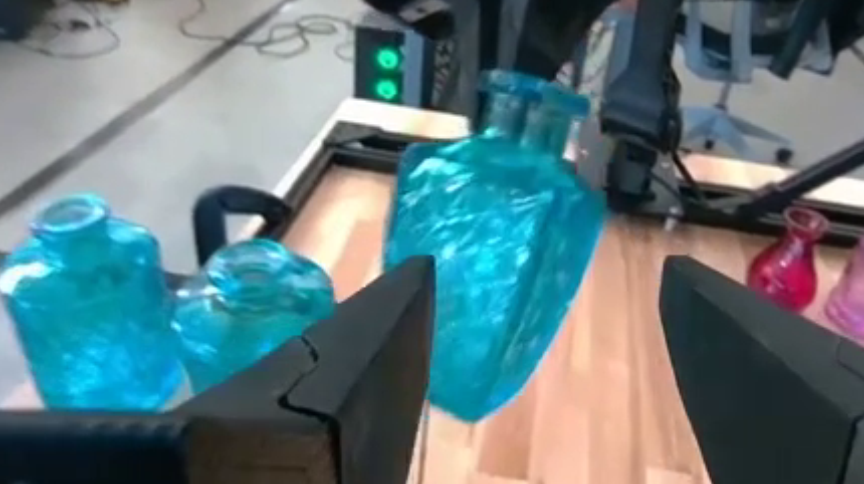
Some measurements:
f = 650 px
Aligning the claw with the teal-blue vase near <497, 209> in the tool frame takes 0.011m left and 0.033m down.
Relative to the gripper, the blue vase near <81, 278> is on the left.
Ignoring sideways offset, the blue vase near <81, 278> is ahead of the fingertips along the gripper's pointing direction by 0.147m.
